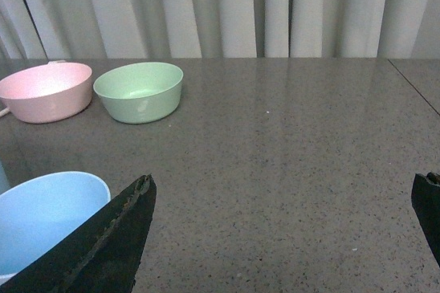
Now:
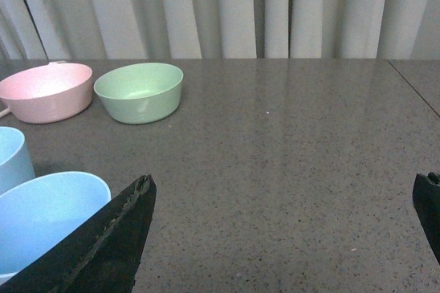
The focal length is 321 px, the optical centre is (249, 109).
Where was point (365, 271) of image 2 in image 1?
[366, 271]
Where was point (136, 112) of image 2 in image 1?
[135, 112]
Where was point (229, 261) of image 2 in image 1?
[229, 261]
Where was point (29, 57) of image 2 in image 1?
[28, 56]
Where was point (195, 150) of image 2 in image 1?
[195, 150]
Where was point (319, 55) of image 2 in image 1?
[319, 55]
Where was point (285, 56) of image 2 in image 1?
[285, 55]
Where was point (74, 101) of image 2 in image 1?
[73, 101]
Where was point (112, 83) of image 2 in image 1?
[111, 83]
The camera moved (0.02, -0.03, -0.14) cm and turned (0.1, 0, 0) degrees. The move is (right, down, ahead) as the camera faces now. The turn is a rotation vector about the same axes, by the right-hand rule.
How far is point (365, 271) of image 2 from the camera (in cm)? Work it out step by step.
Match in image 1: (366, 271)
Lens distortion: small
Corrected for the turn = (366, 271) rotated by (-0.1, 0, 0) degrees = (366, 272)
Disparity in x = 366 − 365 = 1 px, too small to triangulate
Depth ≈ 23.6 cm
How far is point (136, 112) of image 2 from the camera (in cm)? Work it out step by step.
Match in image 1: (135, 112)
Lens distortion: small
Corrected for the turn = (135, 112) rotated by (-0.1, 0, 0) degrees = (135, 113)
Disparity in x = 135 − 136 = -1 px, too small to triangulate
Depth ≈ 39.9 cm
